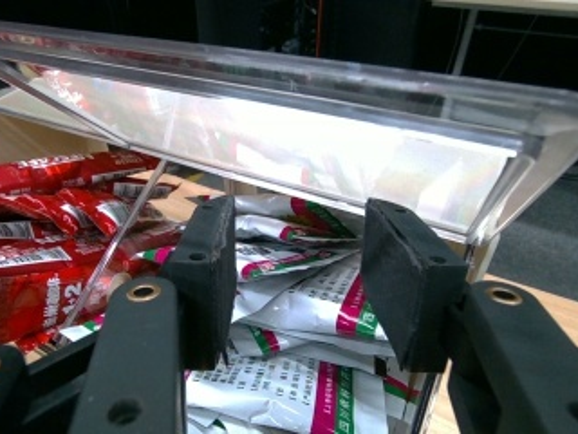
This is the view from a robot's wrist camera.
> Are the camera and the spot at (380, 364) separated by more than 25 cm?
Nope
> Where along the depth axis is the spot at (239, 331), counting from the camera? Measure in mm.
152
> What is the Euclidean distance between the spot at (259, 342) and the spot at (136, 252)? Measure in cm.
7.2
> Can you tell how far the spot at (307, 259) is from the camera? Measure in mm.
152
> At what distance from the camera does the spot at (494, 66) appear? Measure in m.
1.729
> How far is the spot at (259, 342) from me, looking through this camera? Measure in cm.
14.8
